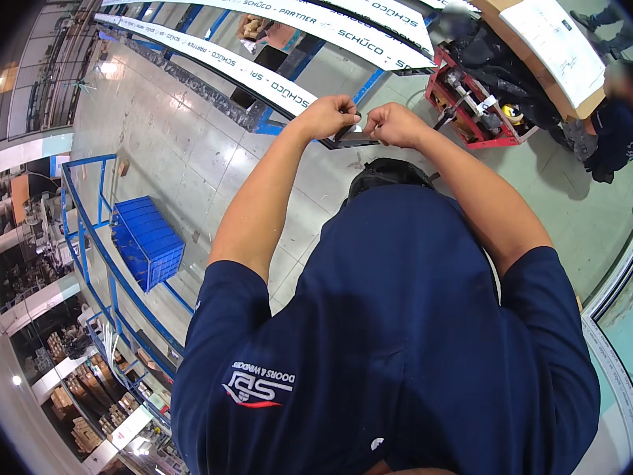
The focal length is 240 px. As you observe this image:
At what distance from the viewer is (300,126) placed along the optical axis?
370mm

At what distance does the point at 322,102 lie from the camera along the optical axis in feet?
1.263

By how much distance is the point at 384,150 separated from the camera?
4.054 ft

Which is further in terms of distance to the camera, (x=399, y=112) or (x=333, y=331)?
(x=399, y=112)

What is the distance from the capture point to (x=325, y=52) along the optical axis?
1.145 meters

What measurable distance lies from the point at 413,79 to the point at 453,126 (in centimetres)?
37.1

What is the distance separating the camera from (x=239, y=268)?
1.016ft

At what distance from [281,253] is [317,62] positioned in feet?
4.138

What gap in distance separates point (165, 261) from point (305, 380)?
2.182 meters

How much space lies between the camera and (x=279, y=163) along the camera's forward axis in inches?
14.08

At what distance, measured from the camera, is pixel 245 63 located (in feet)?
1.613

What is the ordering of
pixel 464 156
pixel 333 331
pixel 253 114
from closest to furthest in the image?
1. pixel 333 331
2. pixel 464 156
3. pixel 253 114

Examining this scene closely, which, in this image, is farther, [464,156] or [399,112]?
[399,112]

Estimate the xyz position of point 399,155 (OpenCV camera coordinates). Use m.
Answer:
(0.422, -0.425, 1.148)

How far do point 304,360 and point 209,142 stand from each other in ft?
6.139

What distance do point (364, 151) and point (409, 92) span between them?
443mm

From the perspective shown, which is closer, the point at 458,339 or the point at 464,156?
the point at 458,339

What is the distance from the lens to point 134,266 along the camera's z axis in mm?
1930

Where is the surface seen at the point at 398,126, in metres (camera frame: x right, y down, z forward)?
(0.137, -0.189, 0.363)

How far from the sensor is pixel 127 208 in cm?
179.4

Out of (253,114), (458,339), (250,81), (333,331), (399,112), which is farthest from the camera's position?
(253,114)

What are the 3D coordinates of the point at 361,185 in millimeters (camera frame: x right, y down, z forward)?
(94, -110, 498)

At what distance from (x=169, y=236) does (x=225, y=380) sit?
2.153 m
